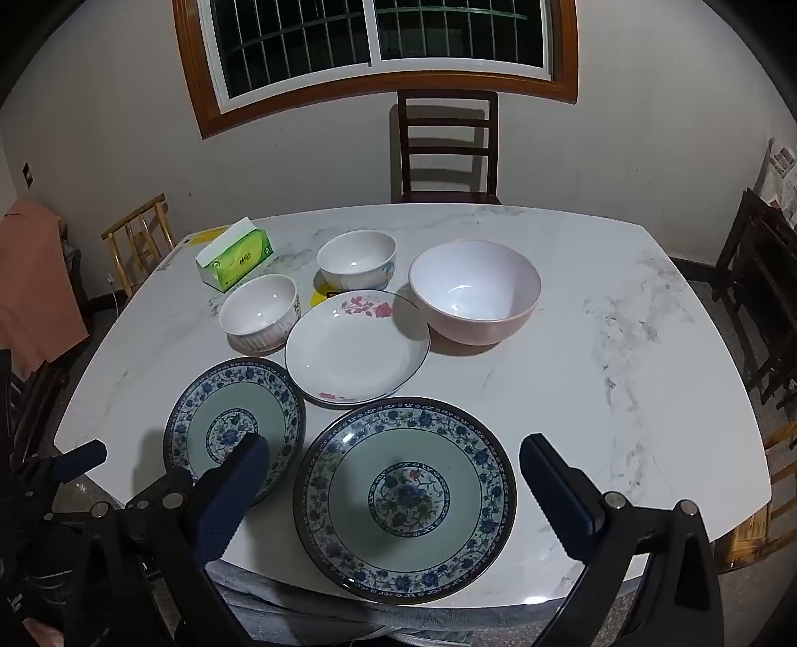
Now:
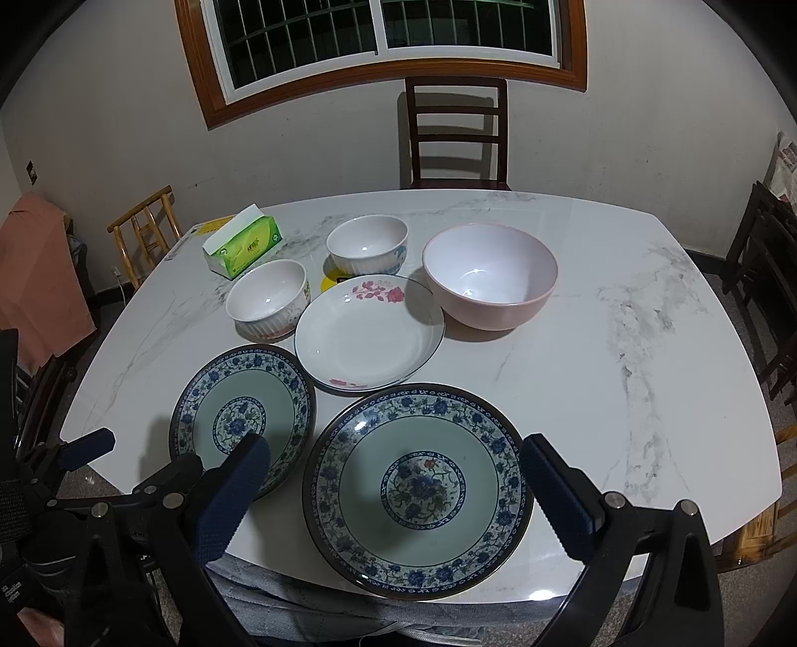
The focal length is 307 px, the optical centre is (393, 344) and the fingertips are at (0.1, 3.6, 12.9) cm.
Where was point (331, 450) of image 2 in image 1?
[320, 460]
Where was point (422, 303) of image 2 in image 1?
[409, 319]
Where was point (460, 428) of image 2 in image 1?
[444, 440]
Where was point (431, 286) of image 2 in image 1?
[417, 302]
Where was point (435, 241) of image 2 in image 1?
[422, 258]
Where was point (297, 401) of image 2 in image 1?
[288, 413]
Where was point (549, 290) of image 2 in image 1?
[532, 306]
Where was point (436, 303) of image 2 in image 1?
[422, 319]
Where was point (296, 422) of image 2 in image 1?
[287, 433]
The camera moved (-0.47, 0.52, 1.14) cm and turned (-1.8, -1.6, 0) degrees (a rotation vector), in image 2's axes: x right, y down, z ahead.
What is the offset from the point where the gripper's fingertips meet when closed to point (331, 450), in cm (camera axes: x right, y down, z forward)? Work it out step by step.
Match in image 1: (320, 460)
Lens distortion: small
Corrected for the turn = (320, 460) rotated by (1.8, 1.6, 0) degrees = (330, 448)
Parallax in y = 448 − 450 = -2 px, too small to triangulate
Estimated depth ≈ 26.5 cm
Right of the camera ≈ -5.7 cm
Down from the camera ≈ 9.7 cm
From the fingertips = (right, down, depth) − fingertips = (-5.7, 9.7, 26.5) − (0.1, 3.6, 12.9) = (-5.8, 6.1, 13.6) cm
Between the fingers? no
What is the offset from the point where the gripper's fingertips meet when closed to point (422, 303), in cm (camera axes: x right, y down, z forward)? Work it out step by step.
Match in image 1: (409, 319)
Lens distortion: small
Corrected for the turn = (409, 319) rotated by (1.8, 1.6, 0) degrees = (418, 309)
Parallax in y = 309 − 303 = 6 px, too small to triangulate
Estimated depth ≈ 36.3 cm
Right of the camera = (x − centre x) × depth / focal length = (422 − 393) × 36.3 / 307 = 3.4 cm
Down from the camera = (y − centre y) × depth / focal length = (303 − 344) × 36.3 / 307 = -4.8 cm
From the fingertips = (right, down, depth) − fingertips = (3.4, -4.8, 36.3) − (0.1, 3.6, 12.9) = (3.3, -8.4, 23.4) cm
Between the fingers? no
